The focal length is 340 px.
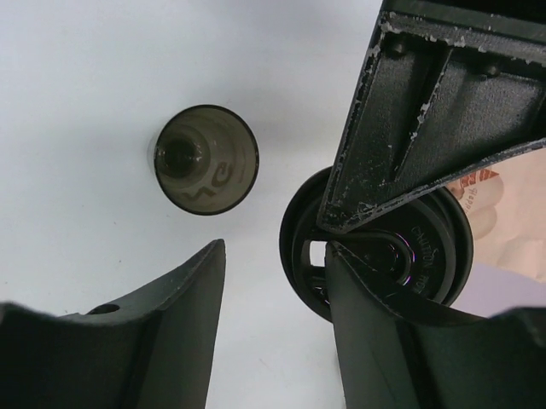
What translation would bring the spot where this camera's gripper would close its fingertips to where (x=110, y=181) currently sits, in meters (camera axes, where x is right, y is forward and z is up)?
(-0.158, 0.167, 0.041)

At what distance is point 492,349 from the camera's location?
0.038m

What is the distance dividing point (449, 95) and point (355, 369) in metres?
0.089

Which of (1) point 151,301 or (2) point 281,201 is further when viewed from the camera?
(2) point 281,201

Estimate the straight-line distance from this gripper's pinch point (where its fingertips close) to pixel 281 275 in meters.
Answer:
0.304

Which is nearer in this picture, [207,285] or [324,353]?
[207,285]

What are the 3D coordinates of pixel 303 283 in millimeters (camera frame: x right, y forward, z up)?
(12, 154, -35)

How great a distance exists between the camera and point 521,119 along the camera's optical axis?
10.5cm

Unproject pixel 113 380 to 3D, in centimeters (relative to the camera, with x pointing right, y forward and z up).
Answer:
(-2.7, 5.5, -2.9)

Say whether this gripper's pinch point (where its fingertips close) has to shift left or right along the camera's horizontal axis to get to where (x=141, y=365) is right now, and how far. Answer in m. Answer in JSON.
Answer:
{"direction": "left", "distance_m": 0.023}

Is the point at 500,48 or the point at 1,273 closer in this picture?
the point at 500,48

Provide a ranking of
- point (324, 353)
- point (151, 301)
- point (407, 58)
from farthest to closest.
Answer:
1. point (324, 353)
2. point (407, 58)
3. point (151, 301)

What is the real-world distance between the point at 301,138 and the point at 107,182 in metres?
0.229

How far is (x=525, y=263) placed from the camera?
0.285 m

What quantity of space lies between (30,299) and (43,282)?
0.060ft

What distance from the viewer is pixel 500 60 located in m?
0.097

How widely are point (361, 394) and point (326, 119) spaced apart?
388mm

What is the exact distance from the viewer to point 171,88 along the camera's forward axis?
1.084 feet

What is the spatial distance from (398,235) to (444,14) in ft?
0.271

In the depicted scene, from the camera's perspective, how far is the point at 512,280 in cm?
56.0

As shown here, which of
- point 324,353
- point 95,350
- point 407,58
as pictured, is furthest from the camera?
point 324,353

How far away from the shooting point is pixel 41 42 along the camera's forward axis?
0.272 meters

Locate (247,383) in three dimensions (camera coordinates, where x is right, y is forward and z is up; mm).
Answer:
(-39, 447, -239)

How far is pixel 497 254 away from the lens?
0.303m

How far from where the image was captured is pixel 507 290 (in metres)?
0.568

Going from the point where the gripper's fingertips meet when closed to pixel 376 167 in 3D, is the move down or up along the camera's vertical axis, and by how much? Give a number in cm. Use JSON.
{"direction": "up", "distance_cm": 3.2}

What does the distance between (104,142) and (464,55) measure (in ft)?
0.990
